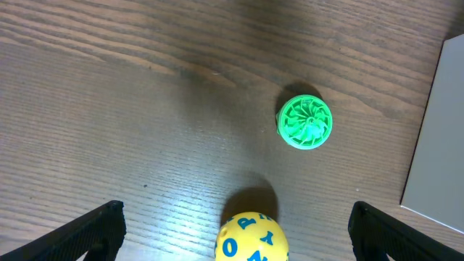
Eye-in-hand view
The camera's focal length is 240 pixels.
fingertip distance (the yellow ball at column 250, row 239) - 11 centimeters.
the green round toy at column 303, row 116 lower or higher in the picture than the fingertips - Higher.
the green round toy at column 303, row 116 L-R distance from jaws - Right: 7 centimeters.
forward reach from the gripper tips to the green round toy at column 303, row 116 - 13 centimeters.
